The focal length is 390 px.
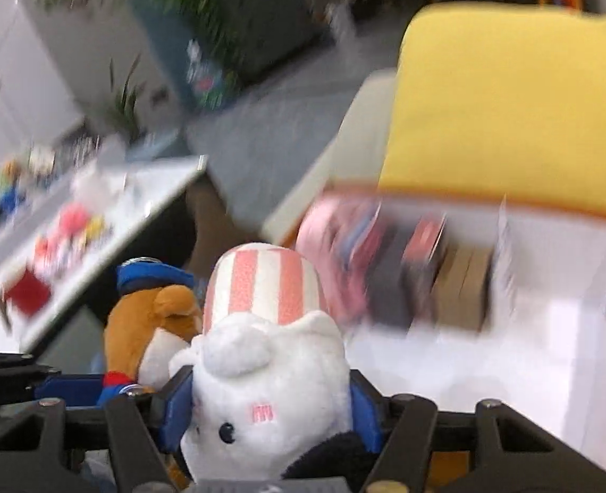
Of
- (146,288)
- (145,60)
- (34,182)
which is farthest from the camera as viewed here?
(145,60)

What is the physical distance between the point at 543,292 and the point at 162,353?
0.32 meters

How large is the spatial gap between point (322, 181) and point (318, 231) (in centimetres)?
36.4

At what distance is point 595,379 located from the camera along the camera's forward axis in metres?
0.24

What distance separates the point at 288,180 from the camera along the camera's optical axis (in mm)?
1692

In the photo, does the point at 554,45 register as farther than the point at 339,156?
No

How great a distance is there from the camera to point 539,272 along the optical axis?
1.012 feet

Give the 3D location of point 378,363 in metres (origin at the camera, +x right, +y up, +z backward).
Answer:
(0.069, -0.103, -0.340)

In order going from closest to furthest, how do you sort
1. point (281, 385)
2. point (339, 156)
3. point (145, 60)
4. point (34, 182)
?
point (281, 385) < point (339, 156) < point (34, 182) < point (145, 60)

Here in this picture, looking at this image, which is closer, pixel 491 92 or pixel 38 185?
pixel 491 92

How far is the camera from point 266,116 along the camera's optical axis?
242.1 cm

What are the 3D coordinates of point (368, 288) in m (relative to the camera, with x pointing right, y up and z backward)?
(0.056, -0.035, -0.335)

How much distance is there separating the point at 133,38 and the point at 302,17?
174.8 centimetres

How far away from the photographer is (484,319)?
320 millimetres

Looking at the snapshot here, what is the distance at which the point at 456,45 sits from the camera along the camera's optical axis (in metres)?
0.46

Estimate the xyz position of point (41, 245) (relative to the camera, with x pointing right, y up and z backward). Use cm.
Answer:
(-64.3, 1.5, -82.8)

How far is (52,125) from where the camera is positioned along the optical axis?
198.8 centimetres

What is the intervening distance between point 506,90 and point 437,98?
9.2 cm

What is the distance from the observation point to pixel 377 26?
3.65 metres

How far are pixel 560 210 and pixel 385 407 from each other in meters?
0.26

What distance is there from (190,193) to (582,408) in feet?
2.07

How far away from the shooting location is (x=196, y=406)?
4.47 inches

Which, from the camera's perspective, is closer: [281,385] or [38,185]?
[281,385]
